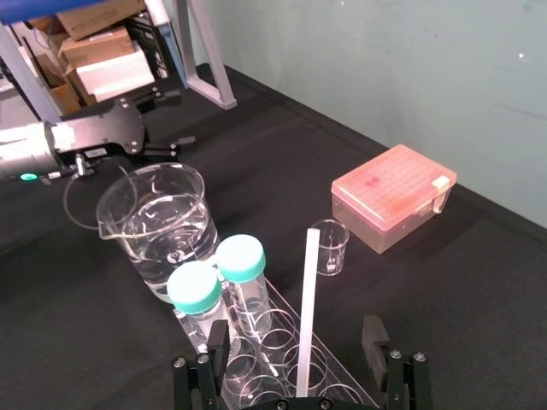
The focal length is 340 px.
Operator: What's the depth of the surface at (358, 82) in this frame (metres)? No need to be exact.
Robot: About 0.86 m
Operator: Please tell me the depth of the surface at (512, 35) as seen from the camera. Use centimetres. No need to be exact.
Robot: About 54 cm
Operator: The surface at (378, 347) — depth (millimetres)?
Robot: About 156 mm
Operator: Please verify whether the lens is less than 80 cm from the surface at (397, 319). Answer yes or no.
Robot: Yes
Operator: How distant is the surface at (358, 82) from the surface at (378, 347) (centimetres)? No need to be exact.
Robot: About 82 cm
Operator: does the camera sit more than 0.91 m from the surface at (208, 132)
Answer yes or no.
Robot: No
